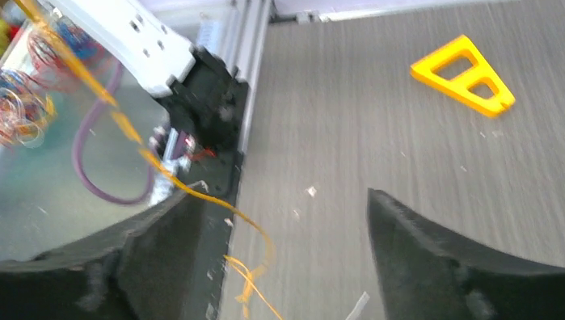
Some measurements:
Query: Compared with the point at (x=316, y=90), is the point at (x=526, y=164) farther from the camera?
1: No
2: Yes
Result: 1
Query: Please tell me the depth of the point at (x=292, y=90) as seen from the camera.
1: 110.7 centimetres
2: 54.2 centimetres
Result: 2
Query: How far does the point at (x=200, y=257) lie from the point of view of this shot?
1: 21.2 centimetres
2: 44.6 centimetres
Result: 2
